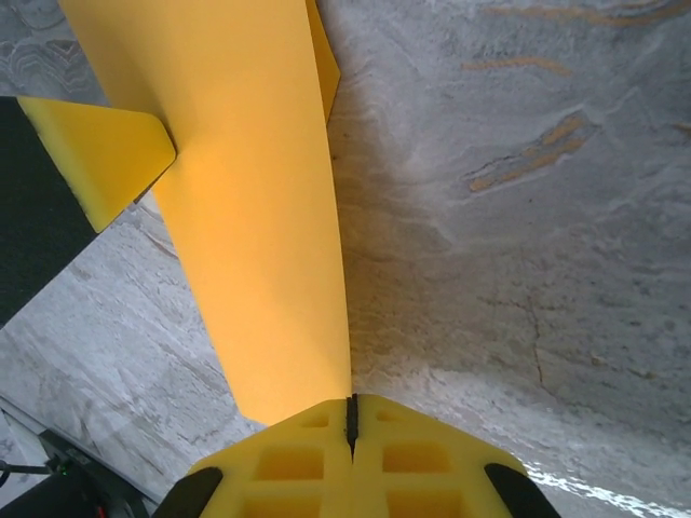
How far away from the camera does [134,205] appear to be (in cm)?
16.5

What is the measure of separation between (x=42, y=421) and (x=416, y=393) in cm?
48.9

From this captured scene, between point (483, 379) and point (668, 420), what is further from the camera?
point (483, 379)

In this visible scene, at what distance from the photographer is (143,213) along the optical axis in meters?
0.163

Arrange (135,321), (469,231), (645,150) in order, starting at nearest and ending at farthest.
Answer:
(645,150) < (469,231) < (135,321)

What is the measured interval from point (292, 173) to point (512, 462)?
0.079 m

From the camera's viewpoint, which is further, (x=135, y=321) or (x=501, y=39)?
(x=135, y=321)

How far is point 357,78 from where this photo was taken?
90 mm

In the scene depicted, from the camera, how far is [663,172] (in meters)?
0.066

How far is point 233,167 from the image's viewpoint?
0.118m

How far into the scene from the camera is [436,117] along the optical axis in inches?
3.29

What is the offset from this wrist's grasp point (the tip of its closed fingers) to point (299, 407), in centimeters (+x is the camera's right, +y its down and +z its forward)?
(-1.7, 1.4, 4.9)

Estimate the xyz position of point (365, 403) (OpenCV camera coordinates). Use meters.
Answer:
(0.004, 0.029, 0.085)

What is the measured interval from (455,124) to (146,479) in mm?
325

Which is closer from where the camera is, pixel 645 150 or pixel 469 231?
pixel 645 150

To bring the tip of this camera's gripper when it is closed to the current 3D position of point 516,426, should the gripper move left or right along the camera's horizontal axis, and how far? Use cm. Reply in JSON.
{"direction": "right", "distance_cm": 3.9}

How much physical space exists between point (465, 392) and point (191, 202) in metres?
0.100

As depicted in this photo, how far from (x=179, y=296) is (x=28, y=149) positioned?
8.2 centimetres

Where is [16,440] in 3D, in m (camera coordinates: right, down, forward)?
(-0.460, 0.253, 0.582)

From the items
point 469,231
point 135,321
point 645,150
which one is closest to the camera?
point 645,150

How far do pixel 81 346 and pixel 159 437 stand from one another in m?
0.082

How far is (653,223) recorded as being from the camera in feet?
0.226

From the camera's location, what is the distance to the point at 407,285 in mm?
102

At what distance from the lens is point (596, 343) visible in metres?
0.081

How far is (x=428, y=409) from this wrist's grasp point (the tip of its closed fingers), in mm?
29

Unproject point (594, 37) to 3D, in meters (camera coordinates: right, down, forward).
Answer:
(0.038, -0.035, 0.065)

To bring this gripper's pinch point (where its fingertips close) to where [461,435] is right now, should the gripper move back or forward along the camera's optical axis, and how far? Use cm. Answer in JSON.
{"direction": "back", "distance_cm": 2.2}
